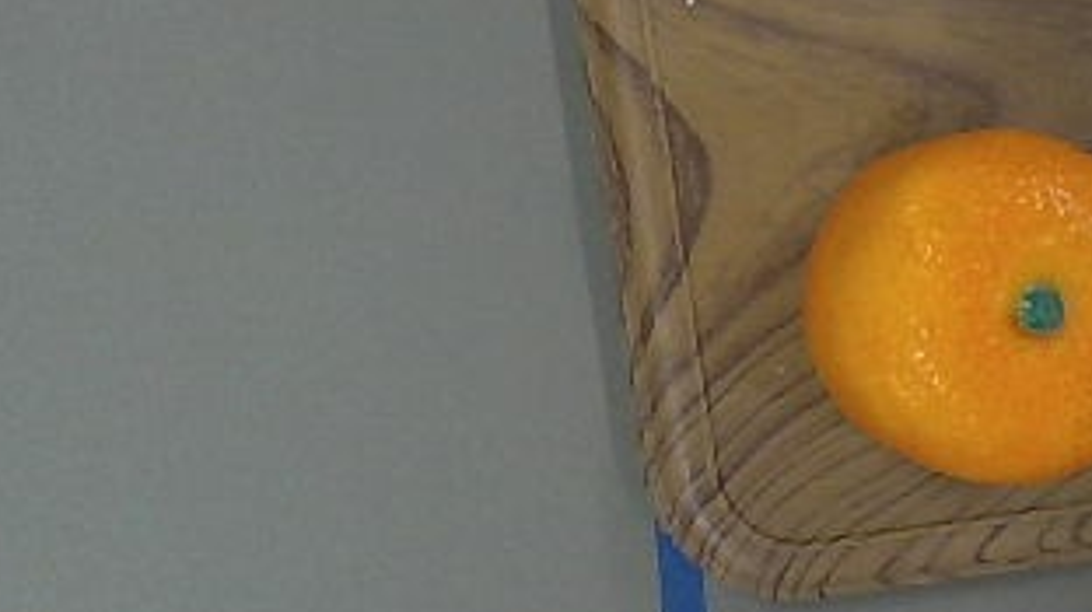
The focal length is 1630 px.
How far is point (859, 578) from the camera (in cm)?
35.8
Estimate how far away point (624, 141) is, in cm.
36.0
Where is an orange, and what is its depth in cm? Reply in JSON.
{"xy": [1002, 309], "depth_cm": 30.8}
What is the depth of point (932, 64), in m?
0.357
